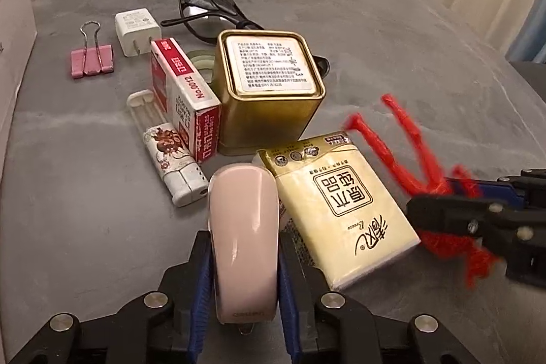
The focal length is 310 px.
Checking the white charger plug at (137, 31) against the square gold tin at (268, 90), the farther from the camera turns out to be the white charger plug.
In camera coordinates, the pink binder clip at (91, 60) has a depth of 20.1 centimeters.
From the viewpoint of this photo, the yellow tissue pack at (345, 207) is 13.1 centimeters away.
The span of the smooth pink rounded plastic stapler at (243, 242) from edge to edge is 2.2 centimeters.
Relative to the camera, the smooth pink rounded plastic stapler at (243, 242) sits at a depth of 9.9 centimeters.
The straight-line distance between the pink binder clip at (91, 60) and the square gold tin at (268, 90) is 14.4 centimeters.
